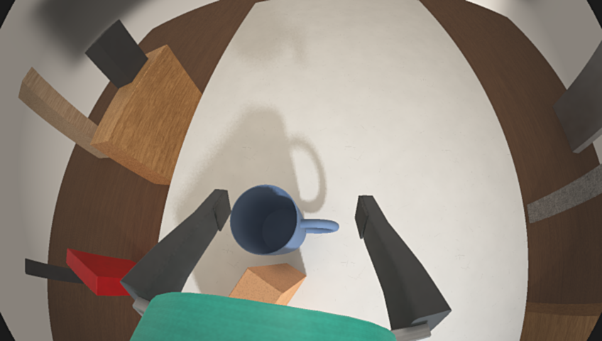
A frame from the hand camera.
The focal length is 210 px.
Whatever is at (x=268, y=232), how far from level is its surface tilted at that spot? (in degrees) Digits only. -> 0
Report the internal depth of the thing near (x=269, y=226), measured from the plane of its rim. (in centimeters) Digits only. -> 9.7
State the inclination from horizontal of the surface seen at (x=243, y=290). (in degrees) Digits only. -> 0
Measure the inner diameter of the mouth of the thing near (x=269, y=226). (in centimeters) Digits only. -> 7.4
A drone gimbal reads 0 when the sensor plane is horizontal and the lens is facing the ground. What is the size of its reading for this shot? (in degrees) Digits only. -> 25
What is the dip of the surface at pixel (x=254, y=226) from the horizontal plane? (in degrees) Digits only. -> 87
